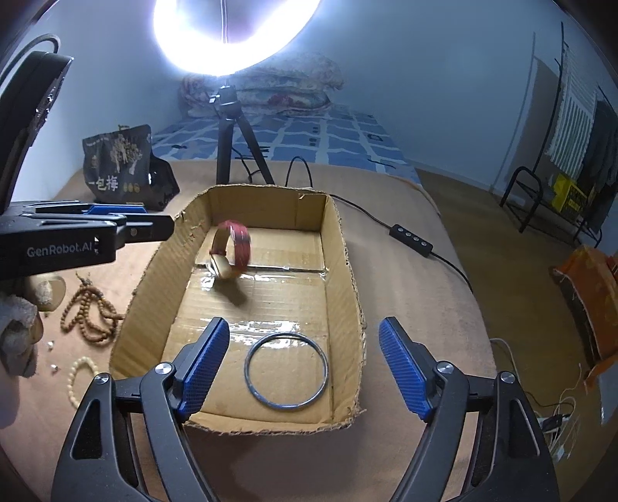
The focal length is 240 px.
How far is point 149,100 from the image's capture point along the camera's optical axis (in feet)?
2.199

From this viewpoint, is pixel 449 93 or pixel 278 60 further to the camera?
pixel 449 93

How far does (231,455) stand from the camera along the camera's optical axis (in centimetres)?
13.0

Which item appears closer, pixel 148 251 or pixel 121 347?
pixel 121 347

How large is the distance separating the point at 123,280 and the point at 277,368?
223 millimetres

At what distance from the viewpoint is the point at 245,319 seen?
0.218 meters

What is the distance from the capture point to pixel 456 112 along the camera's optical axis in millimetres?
1136

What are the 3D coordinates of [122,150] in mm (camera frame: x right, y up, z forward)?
(-307, 180, 286)

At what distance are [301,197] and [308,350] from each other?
0.182 meters

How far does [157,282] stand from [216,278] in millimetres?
71

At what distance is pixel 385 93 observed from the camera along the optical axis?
46.01 inches

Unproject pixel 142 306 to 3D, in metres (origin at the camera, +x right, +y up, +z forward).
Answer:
(-0.134, -0.041, 0.162)

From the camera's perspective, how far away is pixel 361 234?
335 mm

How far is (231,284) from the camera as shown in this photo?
24.6 centimetres

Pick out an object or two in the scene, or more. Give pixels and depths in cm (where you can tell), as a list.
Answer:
- open cardboard box [348, 270]: 19.8 cm
- metal bangle [287, 372]
- black tripod [224, 148]: 29.4 cm
- red-strapped watch [230, 251]
- dark snack bag [124, 170]: 30.8 cm

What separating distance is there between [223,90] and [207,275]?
25.0cm

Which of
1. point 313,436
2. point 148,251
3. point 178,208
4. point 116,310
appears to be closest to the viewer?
point 313,436

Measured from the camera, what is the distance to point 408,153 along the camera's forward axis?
1.427m
